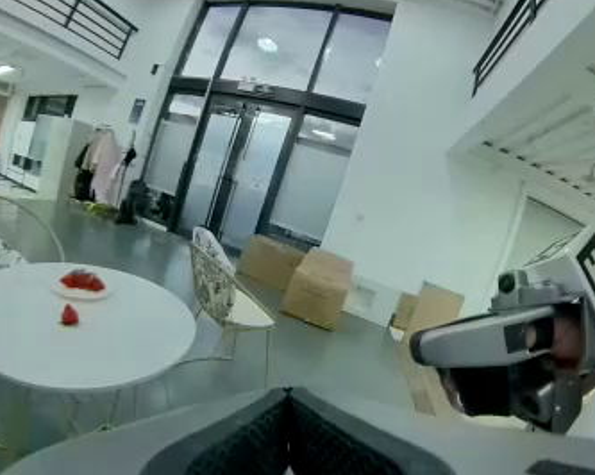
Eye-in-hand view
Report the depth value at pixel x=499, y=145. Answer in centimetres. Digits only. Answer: 282.1
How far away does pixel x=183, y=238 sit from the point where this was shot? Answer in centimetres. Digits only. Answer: 422.4
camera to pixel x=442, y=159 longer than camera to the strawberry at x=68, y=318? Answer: yes
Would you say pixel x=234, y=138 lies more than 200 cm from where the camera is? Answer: yes
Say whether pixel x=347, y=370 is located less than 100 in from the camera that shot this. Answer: yes
